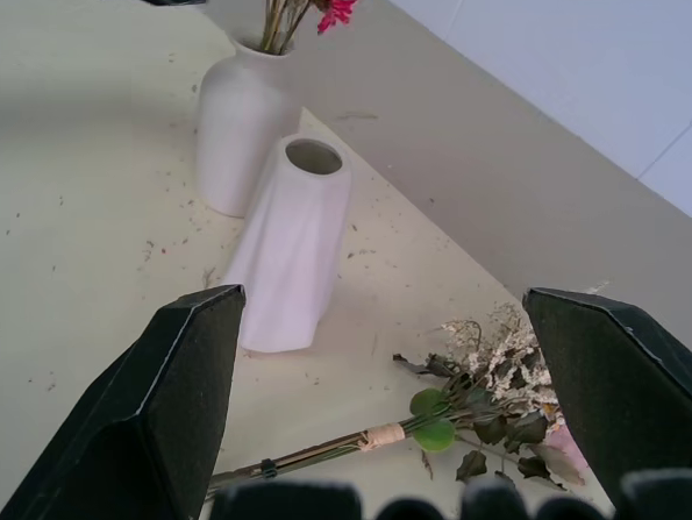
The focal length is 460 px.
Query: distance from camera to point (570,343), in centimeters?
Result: Roughly 8.7 centimeters.
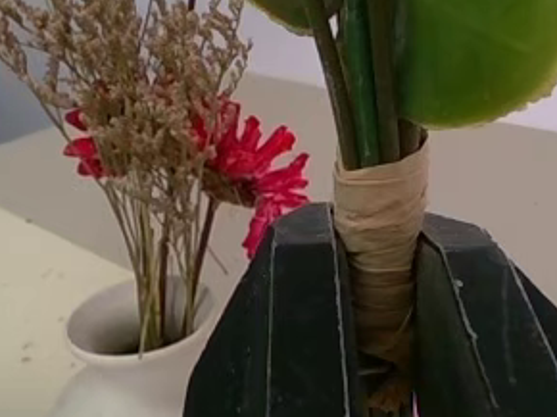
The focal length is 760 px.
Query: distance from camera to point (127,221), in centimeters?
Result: Roughly 24.1 centimeters.
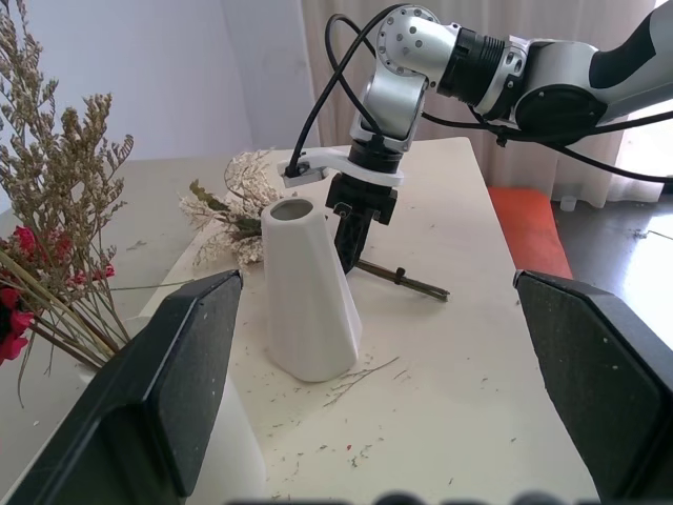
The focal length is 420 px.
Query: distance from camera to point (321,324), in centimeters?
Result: Roughly 30.7 centimeters.
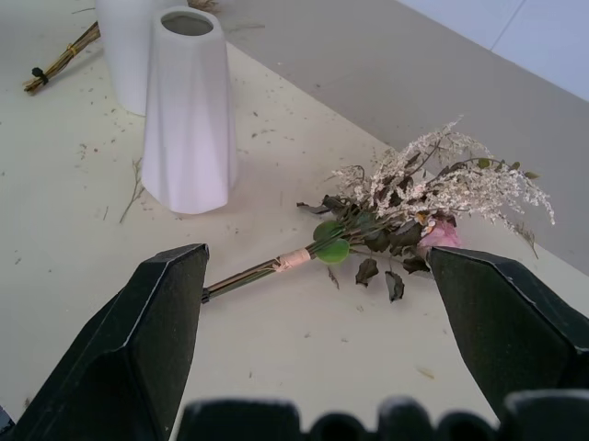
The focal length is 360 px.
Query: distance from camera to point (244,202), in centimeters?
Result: Roughly 33.0 centimeters.
